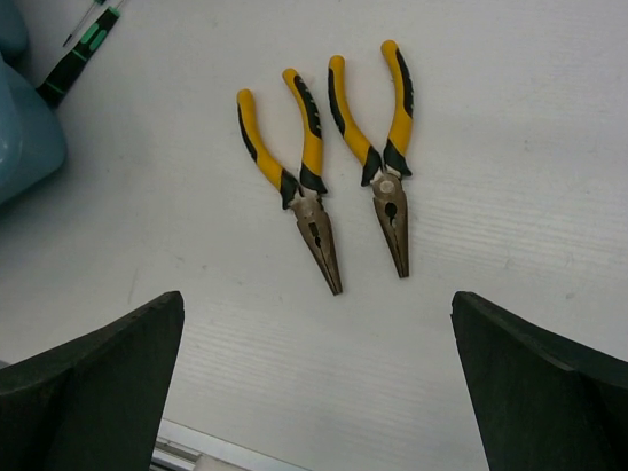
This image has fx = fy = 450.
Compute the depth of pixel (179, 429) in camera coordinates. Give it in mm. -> Approximately 327 mm.
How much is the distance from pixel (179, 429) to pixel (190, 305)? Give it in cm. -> Approximately 9.0 cm.
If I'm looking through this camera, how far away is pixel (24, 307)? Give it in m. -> Approximately 0.377 m.
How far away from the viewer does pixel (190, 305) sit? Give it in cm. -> Approximately 33.5 cm.
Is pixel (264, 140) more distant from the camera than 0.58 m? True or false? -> False.
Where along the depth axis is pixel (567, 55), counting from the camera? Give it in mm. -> Approximately 286 mm.
